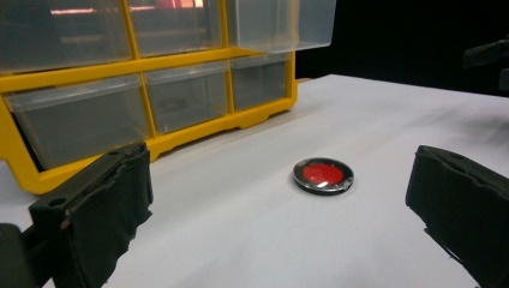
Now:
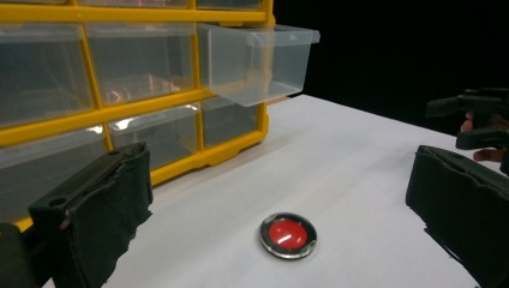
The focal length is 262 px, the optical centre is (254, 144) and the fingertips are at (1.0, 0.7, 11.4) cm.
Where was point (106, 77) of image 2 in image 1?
[142, 30]
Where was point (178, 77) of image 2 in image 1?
[207, 41]
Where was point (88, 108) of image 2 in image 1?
[126, 57]
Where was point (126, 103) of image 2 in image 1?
[159, 56]
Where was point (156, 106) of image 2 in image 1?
[187, 61]
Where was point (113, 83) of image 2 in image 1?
[148, 36]
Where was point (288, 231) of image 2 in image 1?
[323, 171]
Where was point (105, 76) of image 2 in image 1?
[141, 29]
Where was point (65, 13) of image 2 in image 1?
out of view
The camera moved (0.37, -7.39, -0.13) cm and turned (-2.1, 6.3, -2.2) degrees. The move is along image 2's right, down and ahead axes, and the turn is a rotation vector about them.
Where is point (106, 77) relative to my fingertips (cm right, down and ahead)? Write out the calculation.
Match in image 1: (142, 30)
Lens distortion: small
With the camera's turn undone = (142, 30) rotated by (2.1, -6.3, 2.2) degrees = (109, 6)
Disparity in y = 6 − 77 = -71 px
Pixels from centre = 6 − 144 = -138 px
Depth = (focal length × move down − pixels from centre × move ahead) ÷ disparity = (262 × (-7.39) − (-138) × (-0.13)) ÷ (-71) = (-1936.18 − 17.94) ÷ (-71) = -1954.12 ÷ (-71) = 27.5 cm
Right of the camera ≈ -15.7 cm
Down from the camera ≈ -7.1 cm
Offset = (right, down, depth) − fingertips = (-15.7, -7.1, 27.5) − (1.0, 0.7, 11.4) = (-16.7, -7.8, 16.1) cm
Between the fingers? no
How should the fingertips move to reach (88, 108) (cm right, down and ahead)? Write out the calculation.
Match in image 1: (126, 57)
Lens distortion: small
With the camera's turn undone = (126, 57) rotated by (2.1, -6.3, 2.2) degrees = (90, 34)
Disparity in y = 34 − 108 = -74 px
Pixels from centre = 34 − 144 = -110 px
Depth = (focal length × move down − pixels from centre × move ahead) ÷ disparity = (262 × (-7.39) − (-110) × (-0.13)) ÷ (-74) = (-1936.18 − 14.3) ÷ (-74) = -1950.48 ÷ (-74) = 26.4 cm
Right of the camera ≈ -17.0 cm
Down from the camera ≈ -3.6 cm
Offset = (right, down, depth) − fingertips = (-17.0, -3.6, 26.4) − (1.0, 0.7, 11.4) = (-18.0, -4.3, 15.0) cm
Between the fingers? no
